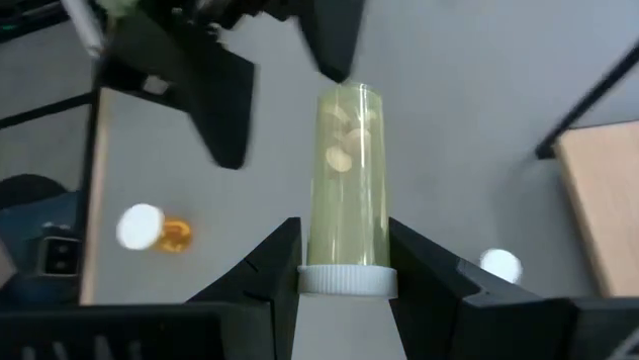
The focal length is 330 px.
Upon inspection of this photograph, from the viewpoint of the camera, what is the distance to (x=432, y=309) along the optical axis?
0.241 feet

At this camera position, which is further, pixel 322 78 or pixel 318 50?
pixel 322 78

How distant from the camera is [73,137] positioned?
1.728 meters

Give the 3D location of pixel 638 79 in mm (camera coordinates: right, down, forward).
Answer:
(314, -99, 325)

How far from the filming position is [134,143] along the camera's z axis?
1.446 ft

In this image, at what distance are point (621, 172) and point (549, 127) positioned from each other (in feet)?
0.268

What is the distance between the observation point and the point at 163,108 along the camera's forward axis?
0.449m

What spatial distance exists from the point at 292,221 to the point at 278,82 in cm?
34.8

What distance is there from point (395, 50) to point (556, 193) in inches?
9.11

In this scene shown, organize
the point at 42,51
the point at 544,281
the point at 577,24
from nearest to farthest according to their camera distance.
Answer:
the point at 544,281 → the point at 577,24 → the point at 42,51

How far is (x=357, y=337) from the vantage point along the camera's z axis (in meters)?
0.307

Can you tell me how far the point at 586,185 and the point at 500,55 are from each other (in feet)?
0.576

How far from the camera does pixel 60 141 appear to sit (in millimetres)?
1742

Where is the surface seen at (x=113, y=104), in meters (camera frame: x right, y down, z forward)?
(-0.300, -0.110, 0.473)

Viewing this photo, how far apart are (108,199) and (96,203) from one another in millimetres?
18

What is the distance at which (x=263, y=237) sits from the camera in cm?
35.8

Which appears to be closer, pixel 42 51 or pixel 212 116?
pixel 212 116

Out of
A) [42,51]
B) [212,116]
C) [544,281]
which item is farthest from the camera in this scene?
[42,51]

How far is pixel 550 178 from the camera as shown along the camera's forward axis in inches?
12.38

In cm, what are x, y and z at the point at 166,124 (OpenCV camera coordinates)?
(-20.6, -7.4, 43.8)

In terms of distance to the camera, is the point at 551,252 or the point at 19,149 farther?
the point at 19,149

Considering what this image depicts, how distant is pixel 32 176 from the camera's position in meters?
0.991

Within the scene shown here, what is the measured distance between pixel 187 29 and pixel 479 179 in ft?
0.964
